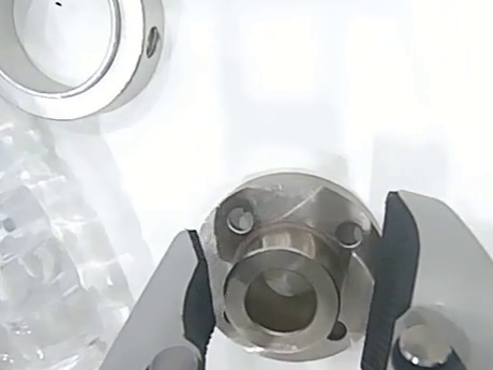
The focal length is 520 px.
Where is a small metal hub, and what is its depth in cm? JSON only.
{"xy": [287, 243], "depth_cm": 11.5}
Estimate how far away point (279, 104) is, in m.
0.139
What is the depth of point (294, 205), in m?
0.121
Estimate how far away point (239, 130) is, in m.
0.142
